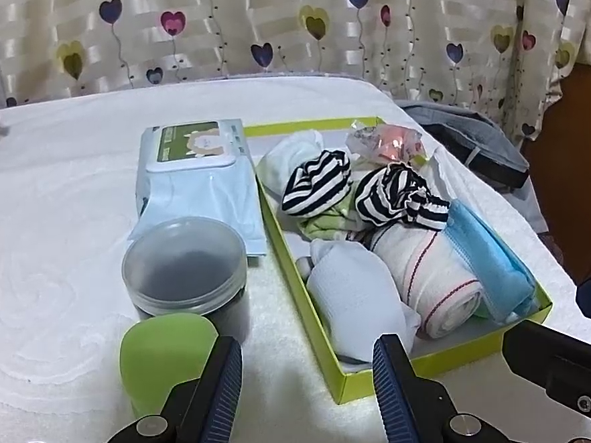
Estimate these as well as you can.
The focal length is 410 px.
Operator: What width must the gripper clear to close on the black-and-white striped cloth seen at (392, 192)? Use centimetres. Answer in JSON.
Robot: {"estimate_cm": 5.5}
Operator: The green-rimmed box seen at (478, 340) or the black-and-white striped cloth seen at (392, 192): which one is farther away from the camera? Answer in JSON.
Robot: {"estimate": "black-and-white striped cloth"}
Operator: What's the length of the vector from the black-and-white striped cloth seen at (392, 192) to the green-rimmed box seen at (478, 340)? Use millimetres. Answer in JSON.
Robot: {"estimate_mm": 107}
